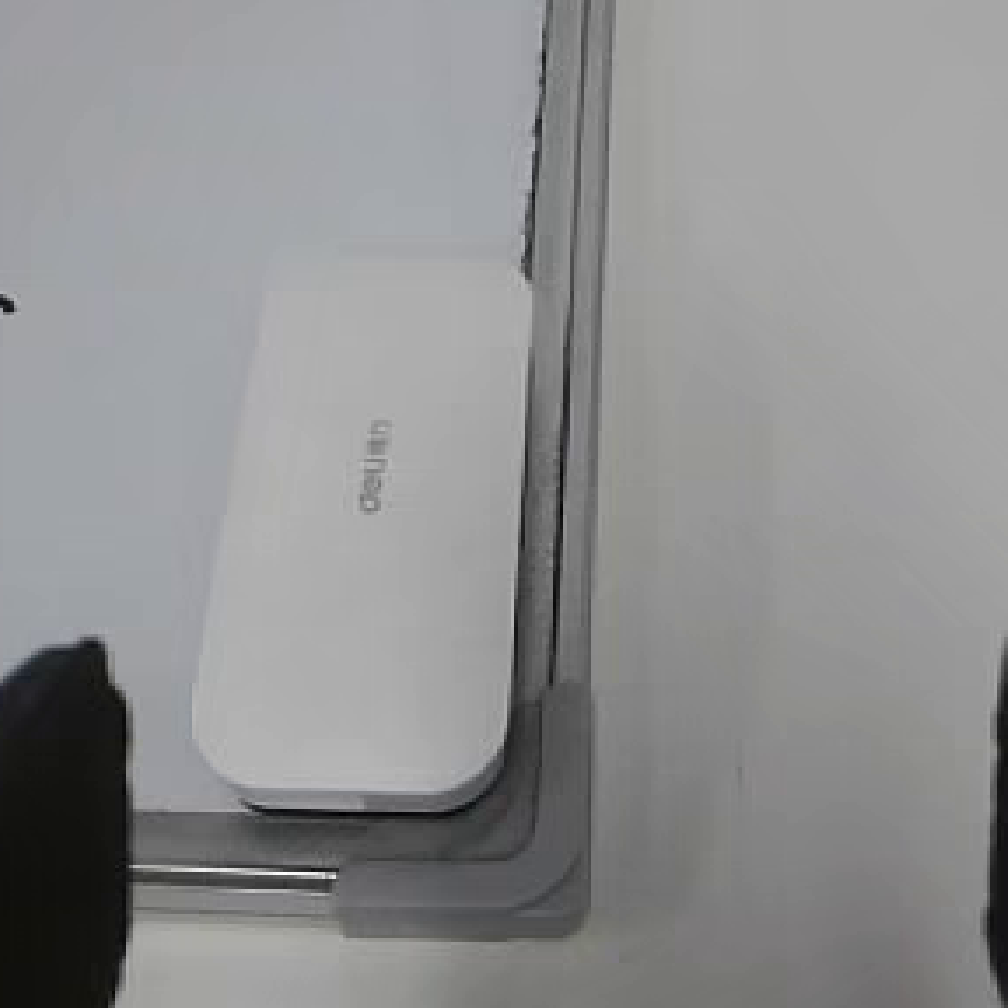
Input: Please check if the eraser at (x=369, y=530)'s width goes beyond 0.09 meters. Answer yes or no.
Output: no
Input: Let me know the depth of the eraser at (x=369, y=530). (Unit: m)
Output: 0.369 meters
